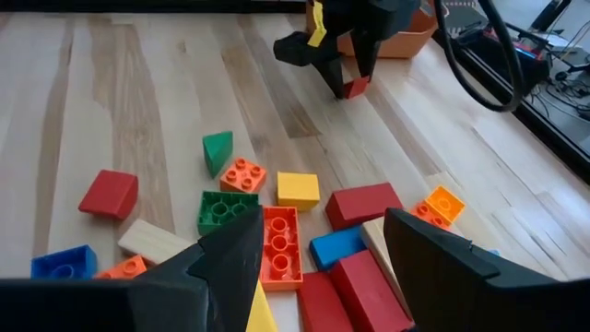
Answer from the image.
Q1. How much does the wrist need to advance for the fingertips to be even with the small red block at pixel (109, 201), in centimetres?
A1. 11.3 cm

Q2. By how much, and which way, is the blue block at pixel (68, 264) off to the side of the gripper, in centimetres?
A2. left 16.9 cm

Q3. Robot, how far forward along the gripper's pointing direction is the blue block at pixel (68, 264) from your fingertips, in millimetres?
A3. 70 mm

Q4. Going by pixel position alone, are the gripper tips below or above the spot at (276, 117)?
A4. below

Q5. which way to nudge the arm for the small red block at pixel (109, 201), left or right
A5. left

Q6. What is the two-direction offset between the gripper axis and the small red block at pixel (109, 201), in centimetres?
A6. left 16.1 cm, down 5.0 cm

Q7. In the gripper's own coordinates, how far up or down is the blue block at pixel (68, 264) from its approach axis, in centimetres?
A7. down 7.6 cm

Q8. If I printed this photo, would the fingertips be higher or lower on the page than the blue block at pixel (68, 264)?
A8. higher

